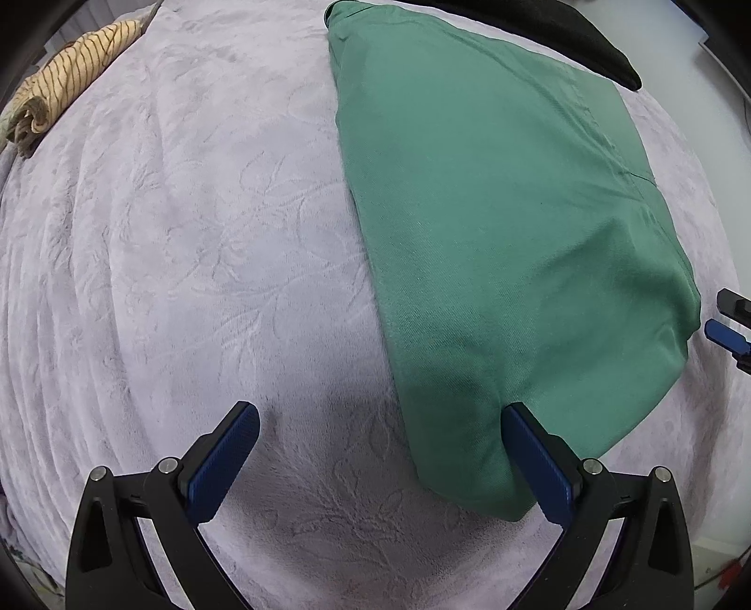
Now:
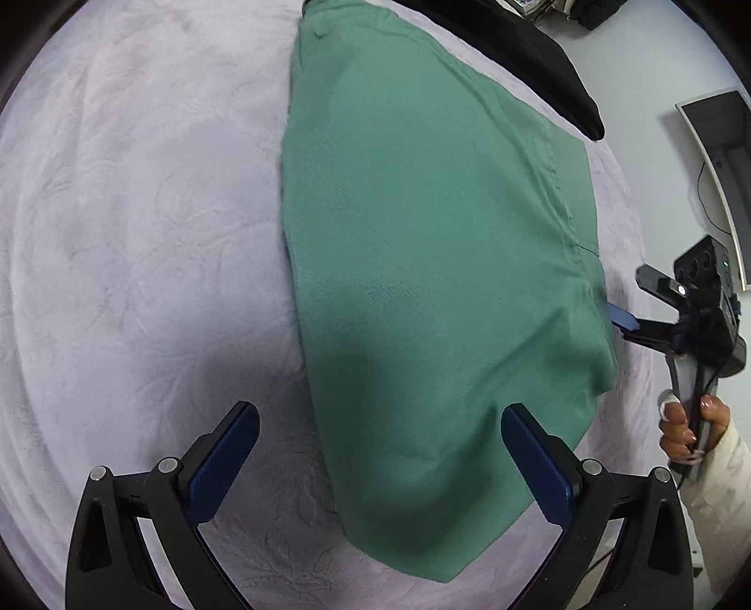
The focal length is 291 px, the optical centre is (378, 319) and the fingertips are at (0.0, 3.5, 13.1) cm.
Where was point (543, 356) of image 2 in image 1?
[607, 274]
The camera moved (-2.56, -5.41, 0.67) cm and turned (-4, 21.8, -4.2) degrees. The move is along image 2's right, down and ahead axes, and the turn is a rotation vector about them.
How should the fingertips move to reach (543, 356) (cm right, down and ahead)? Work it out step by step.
Match in image 1: (607, 274)
Lens distortion: too large to triangulate
Depth ~ 15.8 cm
Right of the camera ~ 10.2 cm
Down from the camera ~ 2.3 cm
Offset = (right, down, depth) - fingertips = (10.2, 2.3, 15.8) - (0.0, 3.5, 13.1) = (10.2, -1.2, 2.7) cm
Between the fingers? no
